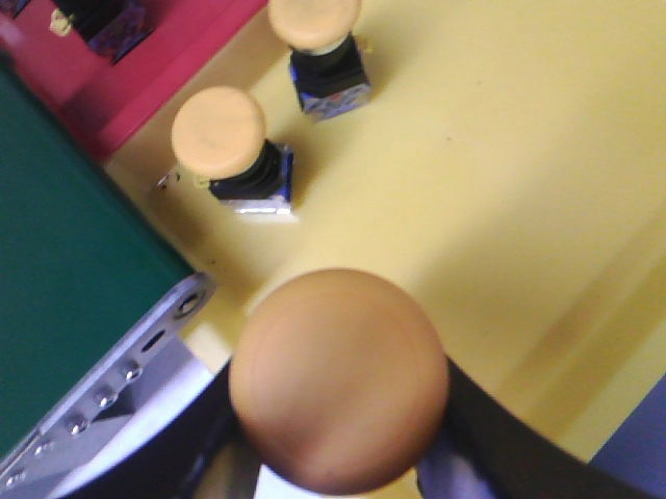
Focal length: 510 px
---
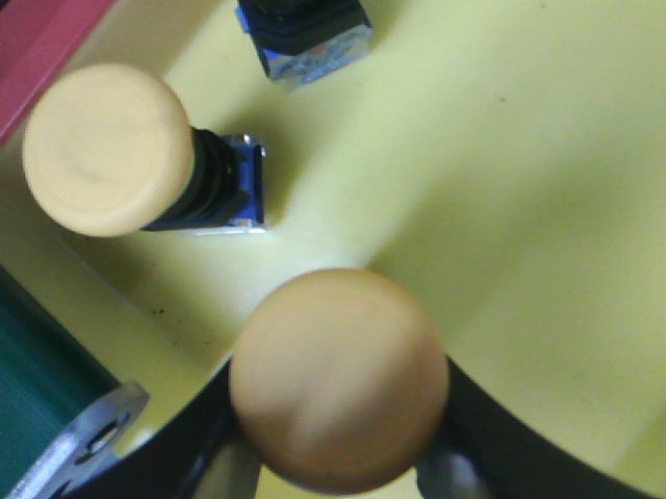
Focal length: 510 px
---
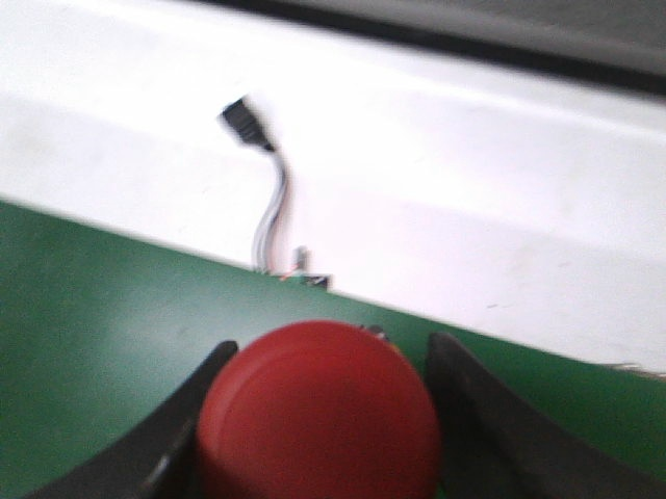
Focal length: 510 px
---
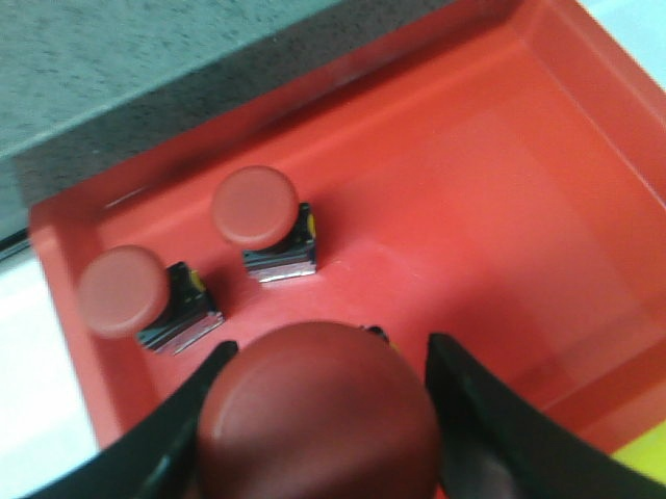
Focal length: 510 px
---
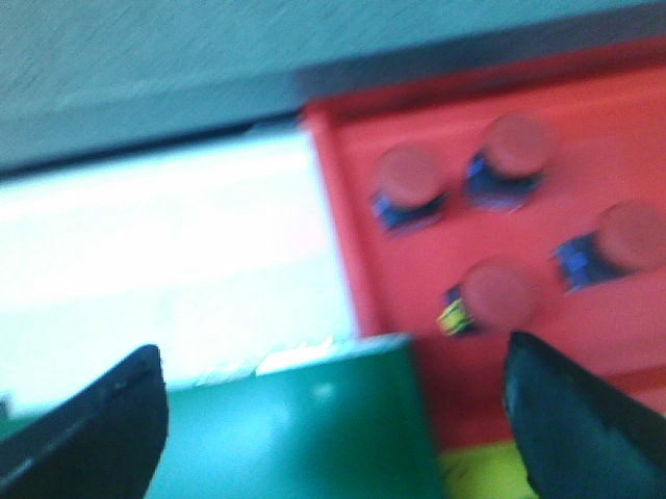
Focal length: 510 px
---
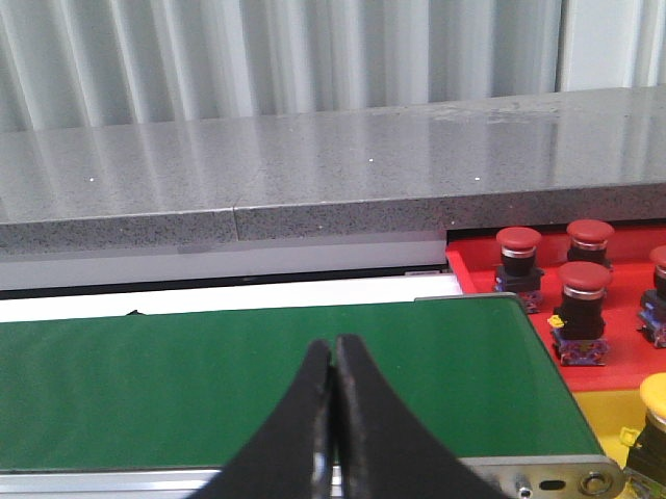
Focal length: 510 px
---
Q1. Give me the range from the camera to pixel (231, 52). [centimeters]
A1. around 95.8 cm

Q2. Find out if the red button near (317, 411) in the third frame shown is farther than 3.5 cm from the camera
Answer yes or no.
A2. yes

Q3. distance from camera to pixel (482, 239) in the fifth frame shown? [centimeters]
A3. around 34.2 cm

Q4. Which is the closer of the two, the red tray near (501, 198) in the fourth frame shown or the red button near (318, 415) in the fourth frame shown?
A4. the red button

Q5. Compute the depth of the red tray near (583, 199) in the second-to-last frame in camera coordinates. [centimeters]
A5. around 34.7 cm

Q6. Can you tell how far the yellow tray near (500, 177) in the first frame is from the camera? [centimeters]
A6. around 26.0 cm

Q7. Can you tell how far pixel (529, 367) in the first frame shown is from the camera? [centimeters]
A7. around 23.8 cm

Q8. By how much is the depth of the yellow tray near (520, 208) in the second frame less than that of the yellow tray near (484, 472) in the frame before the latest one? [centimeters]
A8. 13.4 cm

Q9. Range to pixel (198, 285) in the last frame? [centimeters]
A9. around 59.1 cm

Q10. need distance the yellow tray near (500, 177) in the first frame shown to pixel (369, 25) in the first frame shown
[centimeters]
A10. around 11.3 cm

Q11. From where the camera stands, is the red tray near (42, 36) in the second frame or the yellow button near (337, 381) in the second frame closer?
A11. the yellow button

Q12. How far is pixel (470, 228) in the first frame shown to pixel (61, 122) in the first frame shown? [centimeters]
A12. around 20.0 cm

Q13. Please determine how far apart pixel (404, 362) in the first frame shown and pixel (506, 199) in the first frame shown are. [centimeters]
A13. around 19.6 cm

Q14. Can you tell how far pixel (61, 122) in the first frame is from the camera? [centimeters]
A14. around 23.5 cm

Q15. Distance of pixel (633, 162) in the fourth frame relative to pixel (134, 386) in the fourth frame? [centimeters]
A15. around 29.2 cm

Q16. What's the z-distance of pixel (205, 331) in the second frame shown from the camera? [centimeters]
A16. around 18.3 cm

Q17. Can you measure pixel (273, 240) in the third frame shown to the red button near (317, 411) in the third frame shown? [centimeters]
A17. around 24.7 cm

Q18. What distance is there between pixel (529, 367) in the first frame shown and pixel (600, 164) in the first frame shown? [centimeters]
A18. around 10.5 cm

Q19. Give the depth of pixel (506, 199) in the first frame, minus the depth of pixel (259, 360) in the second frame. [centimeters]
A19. 17.5 cm

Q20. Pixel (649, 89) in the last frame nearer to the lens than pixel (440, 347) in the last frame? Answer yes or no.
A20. no

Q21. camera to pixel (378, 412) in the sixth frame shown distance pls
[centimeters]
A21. around 8.1 cm

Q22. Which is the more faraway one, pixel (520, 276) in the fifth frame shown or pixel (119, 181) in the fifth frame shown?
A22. pixel (119, 181) in the fifth frame shown

